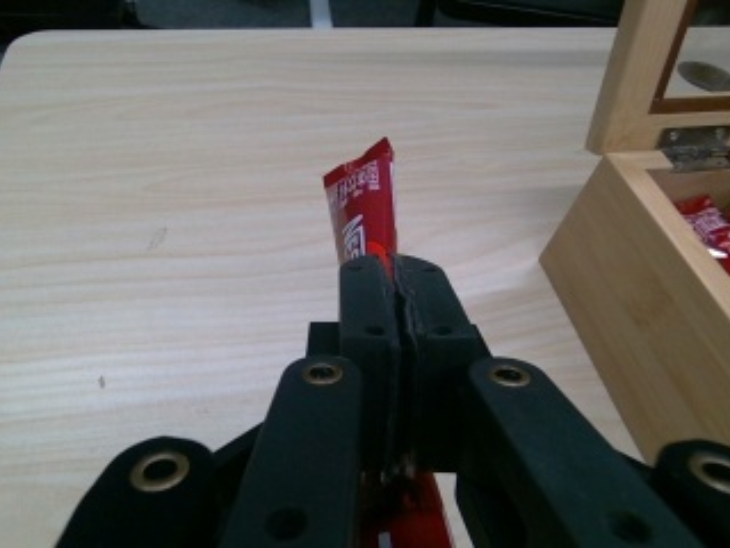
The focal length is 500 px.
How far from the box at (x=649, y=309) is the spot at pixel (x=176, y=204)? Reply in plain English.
roughly 23.5 centimetres

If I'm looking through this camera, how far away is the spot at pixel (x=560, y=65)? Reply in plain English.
The depth is 41.3 centimetres.

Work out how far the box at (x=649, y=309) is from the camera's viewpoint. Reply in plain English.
Estimated at 20.3 centimetres.

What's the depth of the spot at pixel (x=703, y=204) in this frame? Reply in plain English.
I'd say 23.2 centimetres.

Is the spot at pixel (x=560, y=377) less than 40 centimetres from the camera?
yes

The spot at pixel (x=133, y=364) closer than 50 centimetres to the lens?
yes

